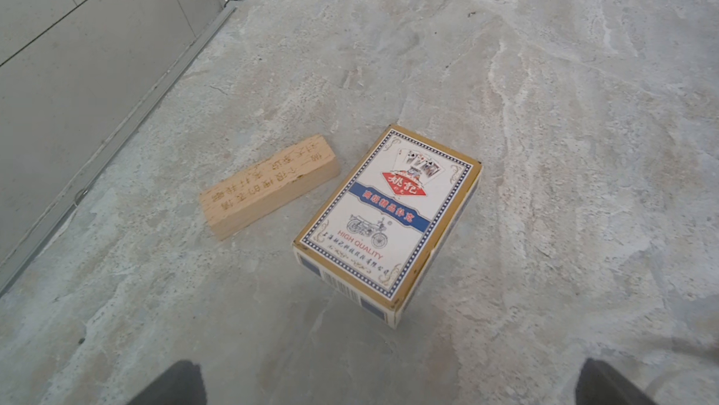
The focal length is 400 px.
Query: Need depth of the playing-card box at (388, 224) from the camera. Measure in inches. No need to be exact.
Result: Approximately 7 inches
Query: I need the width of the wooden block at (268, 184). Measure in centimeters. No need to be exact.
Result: Approximately 3 centimeters
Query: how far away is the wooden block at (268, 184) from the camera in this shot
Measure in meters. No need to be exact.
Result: Approximately 0.22 meters
